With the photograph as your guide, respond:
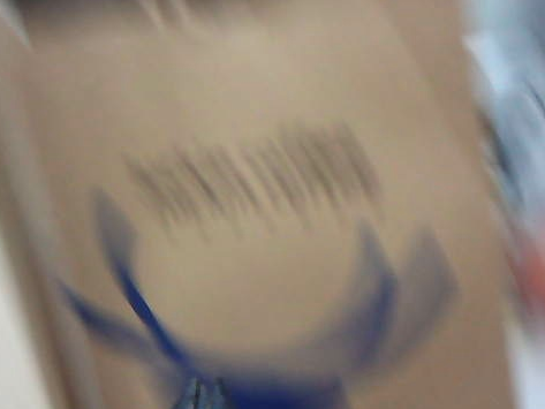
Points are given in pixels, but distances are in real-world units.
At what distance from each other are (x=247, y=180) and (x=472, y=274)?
0.108 m

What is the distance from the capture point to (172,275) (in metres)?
0.257

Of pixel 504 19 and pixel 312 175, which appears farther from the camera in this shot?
pixel 504 19

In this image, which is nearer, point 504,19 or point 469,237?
point 469,237

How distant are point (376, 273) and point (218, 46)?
0.124 m

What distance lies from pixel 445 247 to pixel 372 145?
0.055 meters

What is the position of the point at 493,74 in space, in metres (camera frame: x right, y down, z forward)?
(0.298, -0.176, 0.712)

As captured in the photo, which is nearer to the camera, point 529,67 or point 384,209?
point 384,209

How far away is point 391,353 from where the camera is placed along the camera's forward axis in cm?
25.0

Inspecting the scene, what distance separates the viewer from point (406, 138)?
22.5cm

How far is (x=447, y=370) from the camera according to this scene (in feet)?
0.811

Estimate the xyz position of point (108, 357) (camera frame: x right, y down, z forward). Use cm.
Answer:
(-8.6, 8.1, 27.9)

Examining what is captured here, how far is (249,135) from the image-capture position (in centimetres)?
23.5

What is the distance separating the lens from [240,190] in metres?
0.240

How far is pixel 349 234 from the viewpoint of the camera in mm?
236

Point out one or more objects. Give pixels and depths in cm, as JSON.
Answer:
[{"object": "bag", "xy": [262, 195], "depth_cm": 23.9}]

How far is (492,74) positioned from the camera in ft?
2.336

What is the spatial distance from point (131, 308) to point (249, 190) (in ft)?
0.292
